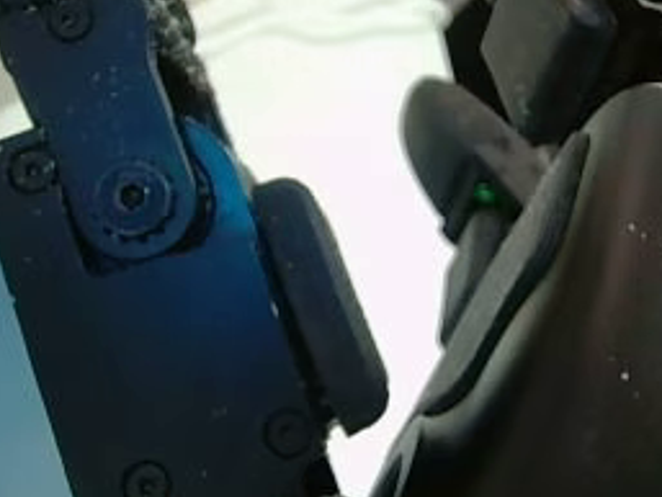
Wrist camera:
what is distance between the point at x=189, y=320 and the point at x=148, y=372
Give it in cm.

Looks like 0.6 cm.

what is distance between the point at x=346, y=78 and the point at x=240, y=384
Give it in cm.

Looks like 44.2 cm.

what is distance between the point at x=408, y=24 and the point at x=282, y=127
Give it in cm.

Looks like 17.8 cm.

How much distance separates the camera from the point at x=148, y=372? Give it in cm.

About 7.4 cm from the camera.

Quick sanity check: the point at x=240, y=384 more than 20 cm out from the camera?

no

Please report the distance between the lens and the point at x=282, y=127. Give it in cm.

44.4 cm or so.

